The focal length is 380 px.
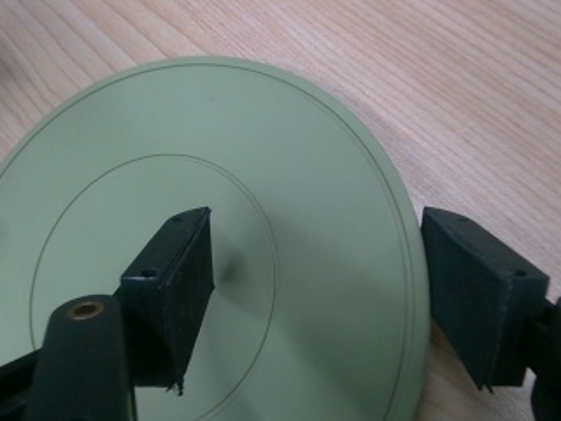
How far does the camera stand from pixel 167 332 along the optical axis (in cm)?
6.6

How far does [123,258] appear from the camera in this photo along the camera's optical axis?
10.3cm

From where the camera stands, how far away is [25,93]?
0.561 feet

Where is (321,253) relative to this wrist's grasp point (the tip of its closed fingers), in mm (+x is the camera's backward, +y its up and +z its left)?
(7, -5, -2)

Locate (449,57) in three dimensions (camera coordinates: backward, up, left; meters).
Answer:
(-0.127, 0.052, -0.057)

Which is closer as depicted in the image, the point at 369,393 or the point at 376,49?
the point at 369,393

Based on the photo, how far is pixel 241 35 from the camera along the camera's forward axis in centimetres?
15.0

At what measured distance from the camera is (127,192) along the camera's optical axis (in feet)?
0.41

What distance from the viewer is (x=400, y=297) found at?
8.7cm

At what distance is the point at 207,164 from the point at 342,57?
0.207 ft

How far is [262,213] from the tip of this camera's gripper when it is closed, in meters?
0.02

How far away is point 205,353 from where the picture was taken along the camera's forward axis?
0.313ft

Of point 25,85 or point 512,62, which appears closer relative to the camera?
point 512,62

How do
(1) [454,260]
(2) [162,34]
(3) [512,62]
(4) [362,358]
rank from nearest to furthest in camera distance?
(1) [454,260]
(4) [362,358]
(3) [512,62]
(2) [162,34]

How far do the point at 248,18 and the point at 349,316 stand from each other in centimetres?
12.1

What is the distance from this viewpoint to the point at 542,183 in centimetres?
11.1

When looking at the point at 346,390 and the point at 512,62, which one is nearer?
the point at 346,390

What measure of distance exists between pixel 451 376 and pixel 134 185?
11.2cm

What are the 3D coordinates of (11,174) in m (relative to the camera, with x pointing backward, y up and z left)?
(-0.139, 0.013, 0.098)

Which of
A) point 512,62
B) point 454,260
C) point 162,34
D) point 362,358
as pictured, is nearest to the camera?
point 454,260

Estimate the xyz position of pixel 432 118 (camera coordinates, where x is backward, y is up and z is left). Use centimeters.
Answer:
(-12.4, 3.0, -5.0)

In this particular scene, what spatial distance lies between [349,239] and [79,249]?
3.42 inches

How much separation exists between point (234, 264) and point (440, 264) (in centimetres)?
5.3

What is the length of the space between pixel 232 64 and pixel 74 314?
0.10 meters

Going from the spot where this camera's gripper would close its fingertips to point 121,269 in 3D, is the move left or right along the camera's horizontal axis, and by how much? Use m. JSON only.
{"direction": "left", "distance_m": 0.052}

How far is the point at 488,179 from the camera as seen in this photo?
0.12 meters

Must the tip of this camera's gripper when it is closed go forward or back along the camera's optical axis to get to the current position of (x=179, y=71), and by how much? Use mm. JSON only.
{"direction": "forward", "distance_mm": 20}
